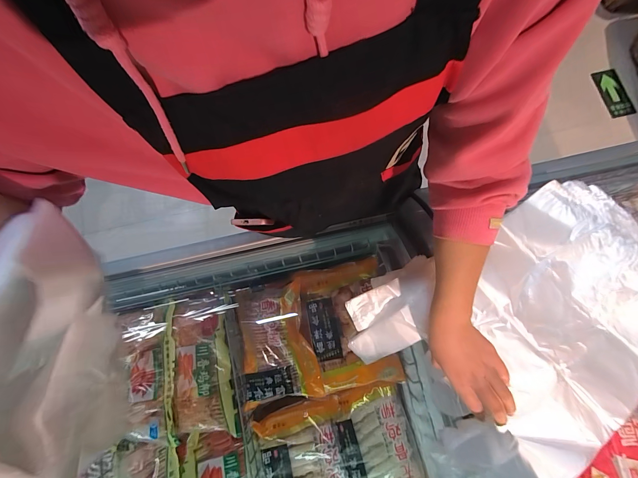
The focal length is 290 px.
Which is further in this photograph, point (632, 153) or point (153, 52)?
point (632, 153)

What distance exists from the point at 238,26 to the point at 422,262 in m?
0.431

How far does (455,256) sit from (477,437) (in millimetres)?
305

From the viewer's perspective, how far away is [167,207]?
171.2 cm

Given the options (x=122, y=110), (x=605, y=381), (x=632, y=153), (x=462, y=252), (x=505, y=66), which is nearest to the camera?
(x=122, y=110)

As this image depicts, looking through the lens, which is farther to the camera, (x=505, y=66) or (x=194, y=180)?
(x=194, y=180)

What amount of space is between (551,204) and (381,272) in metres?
0.381

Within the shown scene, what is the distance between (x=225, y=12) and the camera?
0.168m

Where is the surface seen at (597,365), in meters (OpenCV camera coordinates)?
(0.396, 0.180, 0.418)

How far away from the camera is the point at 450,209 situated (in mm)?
360

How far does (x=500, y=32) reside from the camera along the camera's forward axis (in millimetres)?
200

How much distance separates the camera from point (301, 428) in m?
0.744

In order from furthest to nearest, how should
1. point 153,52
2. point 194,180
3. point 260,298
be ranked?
point 260,298
point 194,180
point 153,52

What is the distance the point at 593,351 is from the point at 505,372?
0.147 m

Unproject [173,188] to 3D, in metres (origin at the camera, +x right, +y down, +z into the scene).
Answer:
(-0.162, -0.056, 0.327)

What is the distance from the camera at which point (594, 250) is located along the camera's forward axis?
1.522ft

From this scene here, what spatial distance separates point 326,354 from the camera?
74.6 cm

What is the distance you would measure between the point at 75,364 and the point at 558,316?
59.7 centimetres

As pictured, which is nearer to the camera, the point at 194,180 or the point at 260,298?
the point at 194,180

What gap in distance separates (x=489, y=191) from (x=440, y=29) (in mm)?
203

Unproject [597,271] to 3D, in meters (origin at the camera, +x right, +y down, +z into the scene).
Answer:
(0.432, 0.051, 0.456)

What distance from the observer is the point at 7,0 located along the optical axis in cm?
15.7

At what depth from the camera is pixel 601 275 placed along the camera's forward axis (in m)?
0.453
